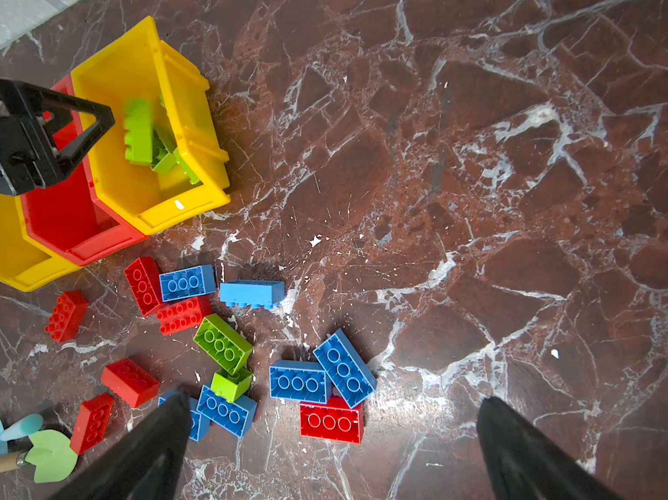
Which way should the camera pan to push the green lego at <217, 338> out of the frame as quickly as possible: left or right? right
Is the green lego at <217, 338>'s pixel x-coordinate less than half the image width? yes
